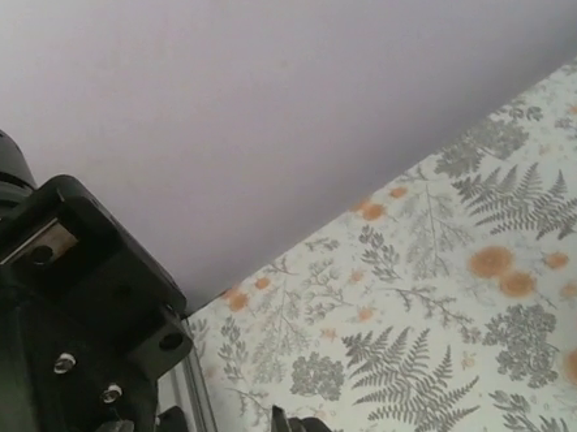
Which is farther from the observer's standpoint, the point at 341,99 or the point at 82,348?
the point at 341,99

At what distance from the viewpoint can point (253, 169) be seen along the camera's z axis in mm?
748

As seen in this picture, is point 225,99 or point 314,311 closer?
point 314,311

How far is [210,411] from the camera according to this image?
60.7 cm

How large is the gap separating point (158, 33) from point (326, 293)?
354 mm

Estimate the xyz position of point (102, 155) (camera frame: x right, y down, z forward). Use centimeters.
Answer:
(-23.2, -7.6, 67.6)

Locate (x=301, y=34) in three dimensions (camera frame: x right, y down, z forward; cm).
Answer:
(1.2, -21.5, 68.8)

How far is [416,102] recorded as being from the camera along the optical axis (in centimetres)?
77.8

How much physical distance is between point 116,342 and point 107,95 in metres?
0.543

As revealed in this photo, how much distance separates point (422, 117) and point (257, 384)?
0.422 meters

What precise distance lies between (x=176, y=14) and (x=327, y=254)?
0.332 meters

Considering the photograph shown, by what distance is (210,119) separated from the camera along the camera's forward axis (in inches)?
27.53

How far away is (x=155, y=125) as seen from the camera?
68.1 cm

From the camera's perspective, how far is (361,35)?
713 millimetres

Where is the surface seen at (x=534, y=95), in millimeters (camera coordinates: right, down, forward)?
(293, -144, 737)

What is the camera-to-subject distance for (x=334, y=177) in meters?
0.790

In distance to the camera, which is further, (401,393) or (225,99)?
(225,99)

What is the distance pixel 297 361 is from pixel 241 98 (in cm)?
32.4

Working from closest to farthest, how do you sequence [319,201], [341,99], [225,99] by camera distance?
[225,99]
[341,99]
[319,201]

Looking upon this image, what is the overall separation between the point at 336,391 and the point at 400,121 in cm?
38.9

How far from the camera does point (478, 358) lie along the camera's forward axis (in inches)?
20.02

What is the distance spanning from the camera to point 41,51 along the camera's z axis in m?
0.601

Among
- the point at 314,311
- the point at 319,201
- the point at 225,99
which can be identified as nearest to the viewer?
the point at 314,311
